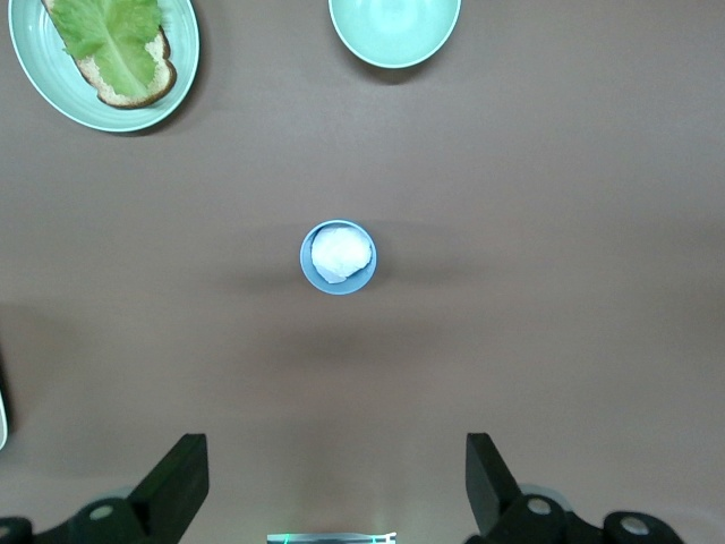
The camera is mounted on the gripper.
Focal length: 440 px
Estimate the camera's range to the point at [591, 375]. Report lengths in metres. 0.608 metres
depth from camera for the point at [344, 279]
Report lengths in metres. 0.505 metres
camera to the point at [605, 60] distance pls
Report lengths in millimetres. 510 millimetres
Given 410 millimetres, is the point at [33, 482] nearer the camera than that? no
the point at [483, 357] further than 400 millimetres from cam yes
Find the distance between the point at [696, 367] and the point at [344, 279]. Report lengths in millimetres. 511 millimetres
